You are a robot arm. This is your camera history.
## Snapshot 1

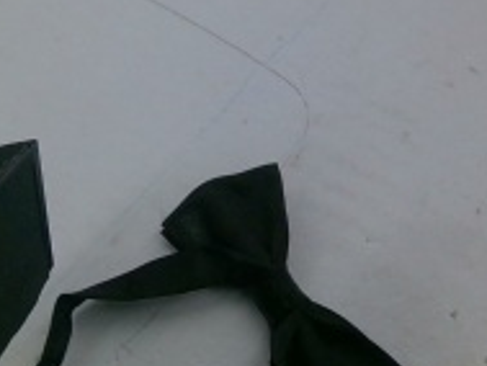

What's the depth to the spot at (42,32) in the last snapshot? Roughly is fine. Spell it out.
Twenty-six centimetres.

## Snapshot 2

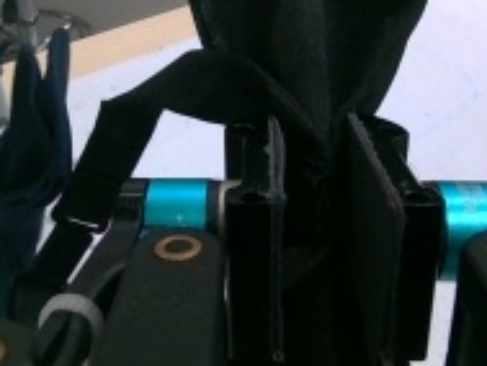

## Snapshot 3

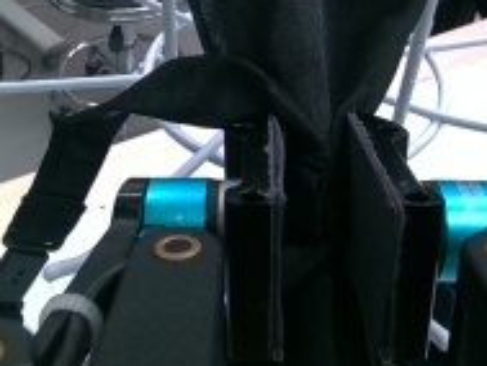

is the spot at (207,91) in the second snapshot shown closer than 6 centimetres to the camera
No.

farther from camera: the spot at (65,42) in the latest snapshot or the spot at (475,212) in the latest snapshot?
The spot at (65,42) in the latest snapshot.

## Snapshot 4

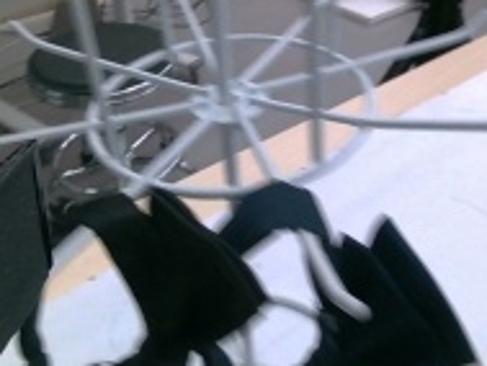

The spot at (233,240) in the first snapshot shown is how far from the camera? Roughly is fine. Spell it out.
Nineteen centimetres.

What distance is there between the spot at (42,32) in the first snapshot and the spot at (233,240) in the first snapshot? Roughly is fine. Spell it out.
Fifteen centimetres.

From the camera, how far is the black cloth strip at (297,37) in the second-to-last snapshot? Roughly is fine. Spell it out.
Nine centimetres.

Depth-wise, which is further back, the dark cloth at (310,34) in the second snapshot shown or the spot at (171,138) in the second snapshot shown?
The spot at (171,138) in the second snapshot shown.

